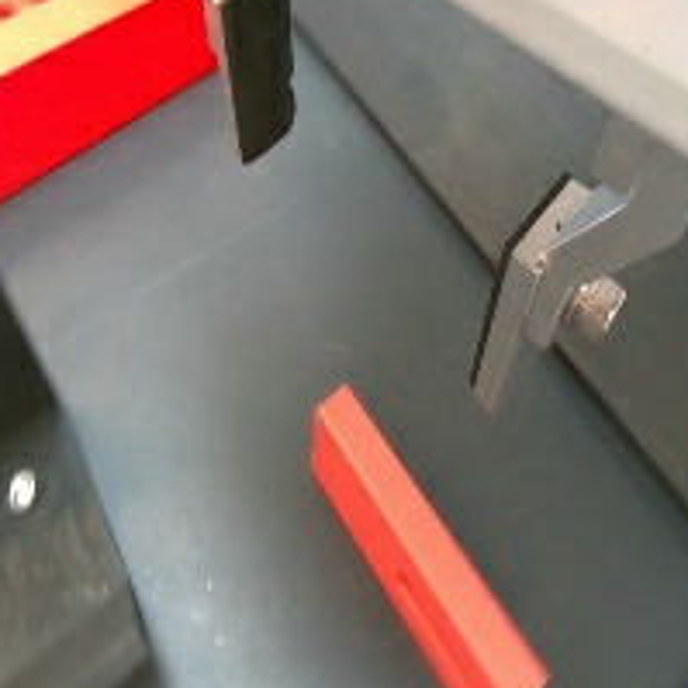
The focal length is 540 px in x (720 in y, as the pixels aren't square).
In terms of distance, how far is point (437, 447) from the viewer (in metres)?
0.243

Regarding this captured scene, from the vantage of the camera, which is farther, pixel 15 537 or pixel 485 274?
pixel 485 274

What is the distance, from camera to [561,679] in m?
0.204

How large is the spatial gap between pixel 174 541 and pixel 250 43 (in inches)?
5.70

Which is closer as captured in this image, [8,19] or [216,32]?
[216,32]

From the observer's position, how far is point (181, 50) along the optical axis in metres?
0.323

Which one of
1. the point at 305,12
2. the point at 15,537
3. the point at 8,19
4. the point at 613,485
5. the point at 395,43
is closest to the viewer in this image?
the point at 15,537

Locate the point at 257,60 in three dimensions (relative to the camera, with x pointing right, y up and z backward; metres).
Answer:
(-0.024, 0.060, -0.151)

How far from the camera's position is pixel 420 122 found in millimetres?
312

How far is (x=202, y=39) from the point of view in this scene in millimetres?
330

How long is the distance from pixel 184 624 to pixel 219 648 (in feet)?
0.049

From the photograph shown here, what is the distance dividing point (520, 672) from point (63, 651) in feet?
0.489

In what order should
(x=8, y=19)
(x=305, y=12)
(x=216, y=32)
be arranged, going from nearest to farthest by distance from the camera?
(x=216, y=32)
(x=8, y=19)
(x=305, y=12)

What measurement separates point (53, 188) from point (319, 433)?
195 mm

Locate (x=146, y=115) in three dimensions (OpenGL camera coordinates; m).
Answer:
(-0.119, 0.104, -0.325)

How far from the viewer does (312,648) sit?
7.95 inches

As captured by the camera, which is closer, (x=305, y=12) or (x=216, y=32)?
(x=216, y=32)

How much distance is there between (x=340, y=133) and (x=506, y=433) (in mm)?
171

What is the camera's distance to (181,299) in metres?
0.267

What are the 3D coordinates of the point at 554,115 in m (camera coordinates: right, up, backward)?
(0.105, 0.085, -0.267)

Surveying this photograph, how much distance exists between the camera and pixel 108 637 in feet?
0.562

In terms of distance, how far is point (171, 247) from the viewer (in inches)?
11.08

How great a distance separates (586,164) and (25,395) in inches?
10.27
